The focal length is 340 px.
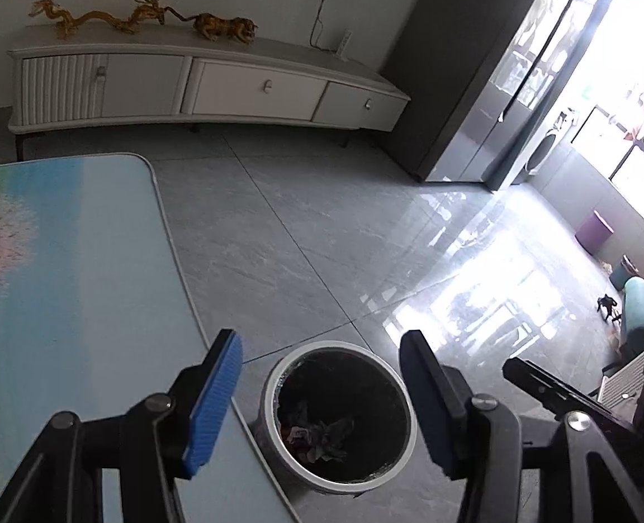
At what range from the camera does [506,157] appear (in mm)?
2218

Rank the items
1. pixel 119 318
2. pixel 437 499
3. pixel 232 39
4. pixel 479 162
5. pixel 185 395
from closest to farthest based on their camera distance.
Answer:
pixel 185 395 < pixel 119 318 < pixel 437 499 < pixel 232 39 < pixel 479 162

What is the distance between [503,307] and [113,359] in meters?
1.50

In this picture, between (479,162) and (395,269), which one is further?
(479,162)

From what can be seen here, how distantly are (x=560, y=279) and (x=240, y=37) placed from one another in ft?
7.62

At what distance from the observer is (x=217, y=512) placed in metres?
0.17

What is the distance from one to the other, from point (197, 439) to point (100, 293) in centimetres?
22.7

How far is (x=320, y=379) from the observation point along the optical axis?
1.932 feet

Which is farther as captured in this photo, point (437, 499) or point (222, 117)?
point (222, 117)

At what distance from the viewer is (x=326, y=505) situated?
579 millimetres

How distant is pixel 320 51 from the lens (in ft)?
4.85

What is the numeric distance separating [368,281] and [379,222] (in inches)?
14.42

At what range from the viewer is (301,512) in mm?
553

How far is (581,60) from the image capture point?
154.2cm

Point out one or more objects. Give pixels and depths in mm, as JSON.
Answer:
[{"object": "white round bin", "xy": [271, 433], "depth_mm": 409}, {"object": "table", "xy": [90, 272], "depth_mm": 244}, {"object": "white TV cabinet", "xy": [214, 87], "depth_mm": 1082}, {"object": "dark fridge", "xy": [494, 54], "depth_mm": 1278}]

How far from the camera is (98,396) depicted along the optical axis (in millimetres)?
187

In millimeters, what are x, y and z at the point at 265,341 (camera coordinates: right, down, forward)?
(-137, 193, 809)

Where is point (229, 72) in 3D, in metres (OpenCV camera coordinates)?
(-0.333, -0.672, 1.066)
